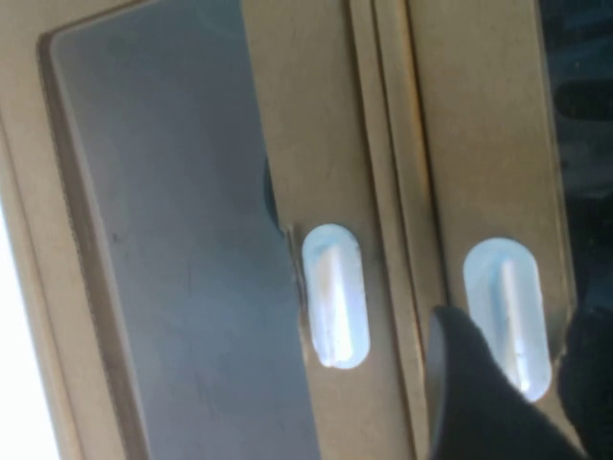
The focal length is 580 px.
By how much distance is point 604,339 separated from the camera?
0.10 m

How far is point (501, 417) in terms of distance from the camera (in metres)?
0.04

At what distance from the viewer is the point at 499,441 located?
0.04 m

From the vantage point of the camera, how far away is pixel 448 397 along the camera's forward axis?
4.7cm

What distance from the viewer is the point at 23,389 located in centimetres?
20.7

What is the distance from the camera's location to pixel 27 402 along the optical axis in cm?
20.8

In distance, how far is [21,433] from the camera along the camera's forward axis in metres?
0.20

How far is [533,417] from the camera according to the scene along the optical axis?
0.04 meters

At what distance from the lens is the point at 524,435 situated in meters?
0.04

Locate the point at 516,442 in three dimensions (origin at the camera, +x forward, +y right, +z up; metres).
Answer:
(0.045, 0.017, -0.016)
